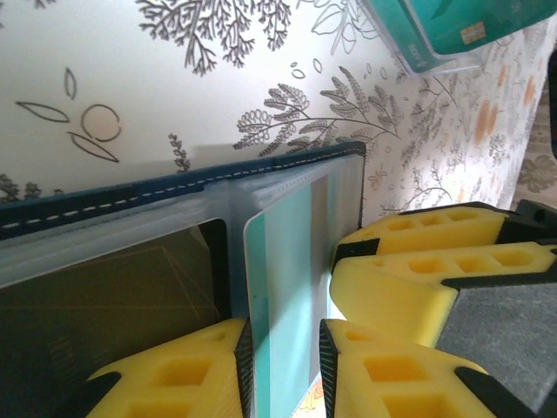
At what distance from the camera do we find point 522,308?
3.34 inches

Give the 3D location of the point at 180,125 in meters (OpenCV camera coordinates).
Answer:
(-0.024, -0.020, 0.080)

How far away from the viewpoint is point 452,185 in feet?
0.89

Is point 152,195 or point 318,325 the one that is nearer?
point 152,195

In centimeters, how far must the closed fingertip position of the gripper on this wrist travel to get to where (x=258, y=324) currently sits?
0.9

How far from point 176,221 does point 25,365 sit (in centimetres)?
3.8

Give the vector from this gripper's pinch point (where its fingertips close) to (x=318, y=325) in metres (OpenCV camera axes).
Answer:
(0.013, 0.010, 0.037)

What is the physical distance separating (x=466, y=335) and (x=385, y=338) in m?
0.03

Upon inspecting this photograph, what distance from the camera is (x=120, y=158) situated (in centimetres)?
7.1

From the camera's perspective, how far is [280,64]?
0.10 metres

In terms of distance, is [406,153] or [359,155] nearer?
[359,155]

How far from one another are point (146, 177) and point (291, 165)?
0.05 metres

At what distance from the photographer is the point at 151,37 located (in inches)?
2.75

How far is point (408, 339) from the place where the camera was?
94 mm

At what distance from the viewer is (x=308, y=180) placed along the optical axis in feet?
0.34

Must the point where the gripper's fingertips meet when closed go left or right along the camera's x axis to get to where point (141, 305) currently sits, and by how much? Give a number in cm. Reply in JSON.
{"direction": "left", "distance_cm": 3.4}

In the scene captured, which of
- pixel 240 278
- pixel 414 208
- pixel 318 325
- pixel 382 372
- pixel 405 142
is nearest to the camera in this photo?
pixel 382 372

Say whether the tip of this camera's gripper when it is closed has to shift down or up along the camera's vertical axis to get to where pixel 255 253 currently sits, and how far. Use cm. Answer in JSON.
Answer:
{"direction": "up", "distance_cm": 2.3}

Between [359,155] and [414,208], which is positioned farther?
[414,208]

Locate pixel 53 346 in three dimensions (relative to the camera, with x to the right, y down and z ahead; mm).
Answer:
(-44, 26, 65)

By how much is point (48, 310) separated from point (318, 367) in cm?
10.5

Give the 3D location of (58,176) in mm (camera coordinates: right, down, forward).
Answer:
(-42, -6, 63)

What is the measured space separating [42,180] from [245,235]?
0.04 meters

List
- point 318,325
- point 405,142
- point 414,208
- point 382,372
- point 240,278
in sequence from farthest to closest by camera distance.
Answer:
1. point 414,208
2. point 405,142
3. point 318,325
4. point 240,278
5. point 382,372

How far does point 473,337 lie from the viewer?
8.9cm

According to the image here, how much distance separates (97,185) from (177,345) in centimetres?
3.8

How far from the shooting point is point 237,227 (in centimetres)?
8.8
